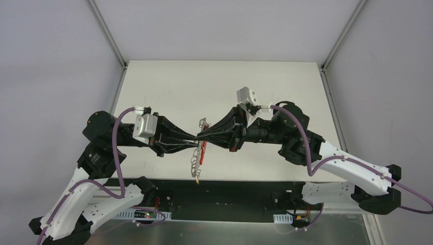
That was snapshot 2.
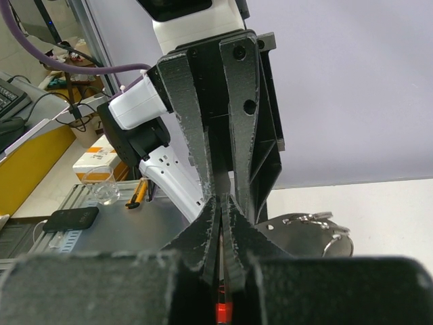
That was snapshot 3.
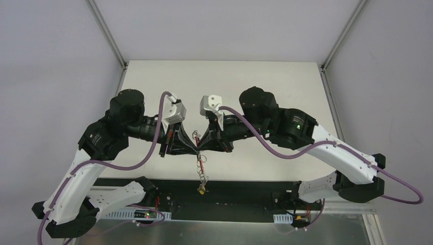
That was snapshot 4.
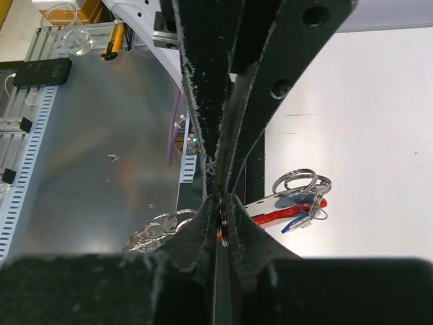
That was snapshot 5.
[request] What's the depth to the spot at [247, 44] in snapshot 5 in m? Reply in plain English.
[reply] About 0.107m.
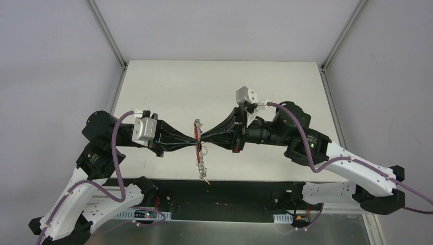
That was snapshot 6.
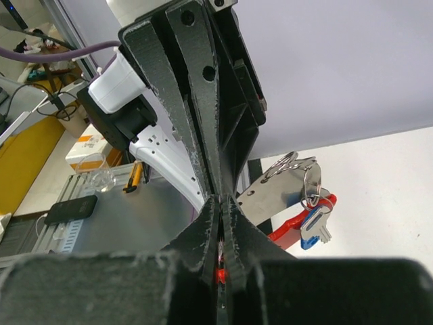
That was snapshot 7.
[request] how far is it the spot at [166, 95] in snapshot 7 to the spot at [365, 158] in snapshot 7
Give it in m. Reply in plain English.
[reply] Looks like 0.659m.
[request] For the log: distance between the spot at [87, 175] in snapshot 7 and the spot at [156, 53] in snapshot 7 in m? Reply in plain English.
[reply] It's about 0.851m.
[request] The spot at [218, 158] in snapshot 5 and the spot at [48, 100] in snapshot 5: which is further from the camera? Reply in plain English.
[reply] The spot at [48, 100] in snapshot 5, I'd say.
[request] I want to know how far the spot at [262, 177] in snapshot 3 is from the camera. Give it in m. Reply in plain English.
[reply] Maybe 0.219m.
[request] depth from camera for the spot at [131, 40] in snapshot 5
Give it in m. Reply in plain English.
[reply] 0.732m or so.
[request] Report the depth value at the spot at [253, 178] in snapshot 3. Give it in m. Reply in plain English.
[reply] Around 0.197m.
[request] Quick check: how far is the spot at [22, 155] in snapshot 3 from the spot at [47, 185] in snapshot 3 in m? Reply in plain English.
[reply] About 0.292m apart.
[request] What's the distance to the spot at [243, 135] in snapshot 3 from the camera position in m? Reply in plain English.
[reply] The depth is 0.185m.
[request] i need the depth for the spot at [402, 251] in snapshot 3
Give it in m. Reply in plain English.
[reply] It's about 0.587m away.
